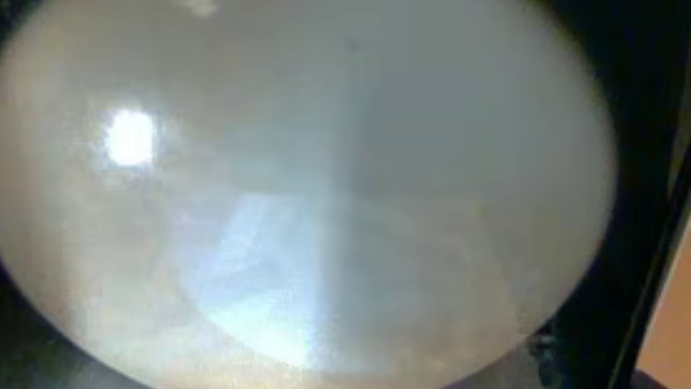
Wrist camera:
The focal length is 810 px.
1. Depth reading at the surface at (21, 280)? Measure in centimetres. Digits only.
7.8
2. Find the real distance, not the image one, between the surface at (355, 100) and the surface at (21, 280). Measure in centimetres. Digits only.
3.7
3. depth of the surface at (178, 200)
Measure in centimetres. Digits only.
7.3
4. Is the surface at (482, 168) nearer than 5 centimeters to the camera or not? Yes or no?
no
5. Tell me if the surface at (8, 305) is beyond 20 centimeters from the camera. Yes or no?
no
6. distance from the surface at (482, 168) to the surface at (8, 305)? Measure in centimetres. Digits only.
4.8
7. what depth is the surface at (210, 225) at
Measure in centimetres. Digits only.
7.4
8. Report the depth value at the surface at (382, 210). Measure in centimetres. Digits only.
7.4
